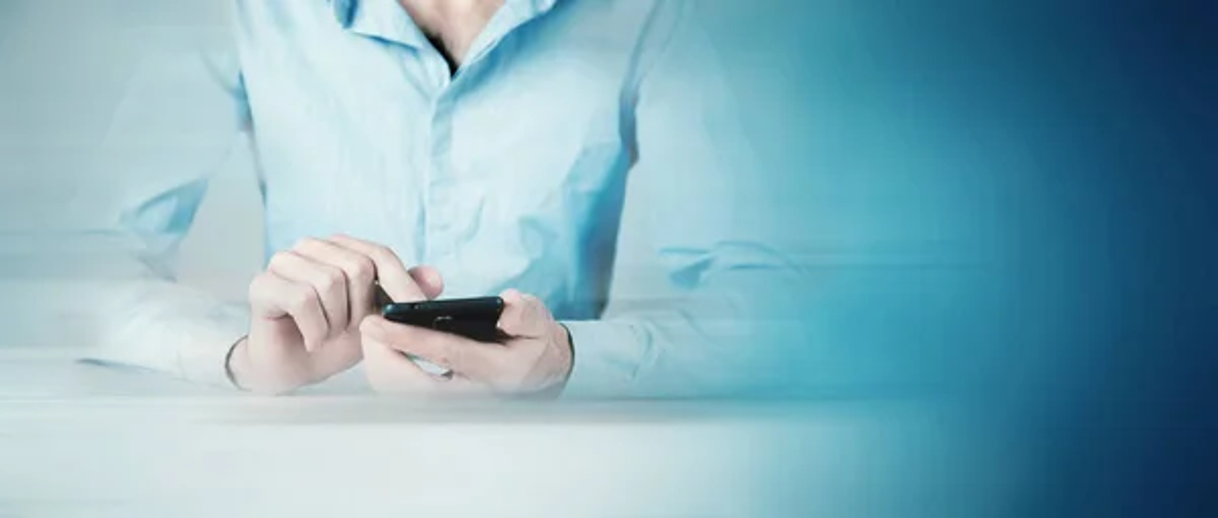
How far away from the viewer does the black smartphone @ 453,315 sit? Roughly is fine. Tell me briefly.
The range from the camera to the black smartphone @ 453,315 is 1.7 meters.

